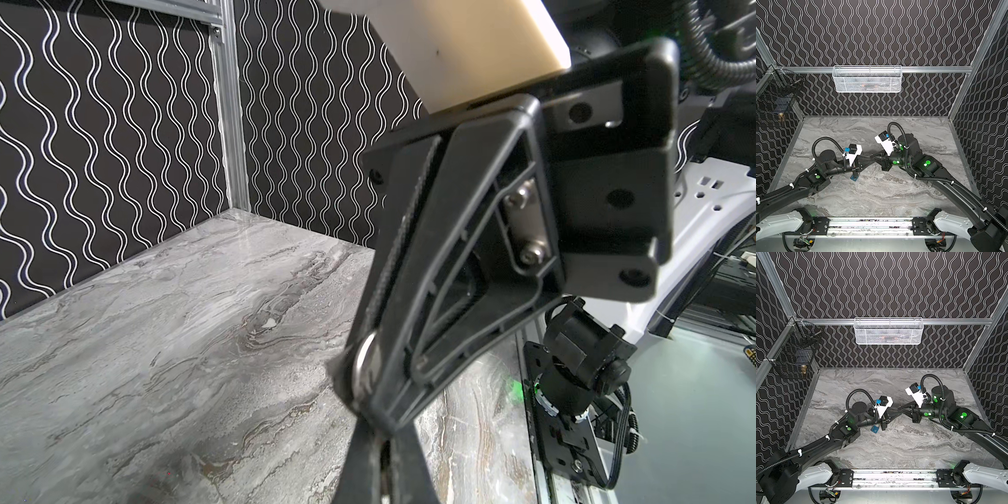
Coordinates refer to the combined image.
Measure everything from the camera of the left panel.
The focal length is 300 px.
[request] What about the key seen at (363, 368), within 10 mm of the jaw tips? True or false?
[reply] False
